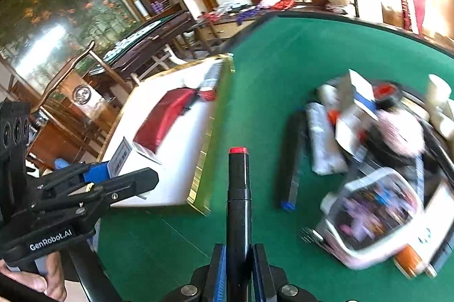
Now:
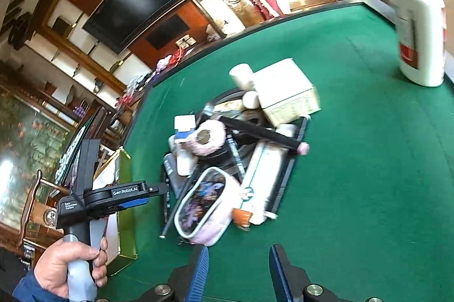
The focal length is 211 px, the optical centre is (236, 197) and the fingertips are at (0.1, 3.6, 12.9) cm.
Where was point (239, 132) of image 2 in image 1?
[431, 154]
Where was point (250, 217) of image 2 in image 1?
[417, 263]
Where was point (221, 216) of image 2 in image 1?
[393, 246]
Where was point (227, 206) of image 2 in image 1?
[404, 238]
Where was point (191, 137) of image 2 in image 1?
[388, 118]
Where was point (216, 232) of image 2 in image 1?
[375, 259]
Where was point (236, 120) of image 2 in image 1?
[432, 137]
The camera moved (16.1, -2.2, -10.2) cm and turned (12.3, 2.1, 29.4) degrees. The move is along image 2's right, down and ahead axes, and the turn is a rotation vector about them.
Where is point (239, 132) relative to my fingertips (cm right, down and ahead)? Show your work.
Same point in image 1: (431, 154)
Lens distortion: too large to triangulate
Depth by eye ≈ 28.1 cm
Right of the camera ≈ 0.3 cm
Down from the camera ≈ -8.9 cm
From the fingertips = (right, down, depth) - fingertips = (0.3, -8.9, 28.1) - (0.1, 3.6, 12.9) = (0.2, -12.5, 15.2) cm
If I closed now, would that point be between the fingertips? no
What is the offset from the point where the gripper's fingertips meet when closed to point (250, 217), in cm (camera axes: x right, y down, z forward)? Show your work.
Same point in image 1: (417, 263)
Lens distortion: too large to triangulate
Depth by eye ≈ 23.4 cm
Right of the camera = (x - centre x) * depth / focal length = (250 - 236) * 23.4 / 211 = 1.6 cm
Down from the camera = (y - centre y) * depth / focal length = (217 - 197) * 23.4 / 211 = 2.2 cm
From the fingertips = (right, down, depth) - fingertips = (1.6, 2.2, 23.4) - (0.1, 3.6, 12.9) = (1.5, -1.4, 10.5) cm
If I closed now, would that point be between the fingertips? no
